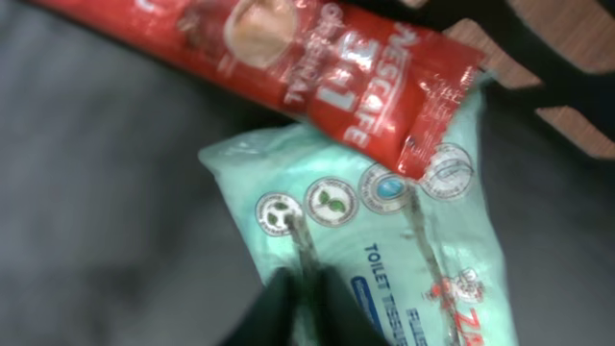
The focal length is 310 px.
**Work out how far the point at <24, 76> is from the camera's viewpoint.
A. 15 cm
B. 10 cm**
B

**What's the camera depth reading for the point at <75, 175>?
A. 11 cm
B. 7 cm**
A

**Which is further into the scene, the point at <364, 232> or the point at <238, 249>?
A. the point at <238, 249>
B. the point at <364, 232>**
A

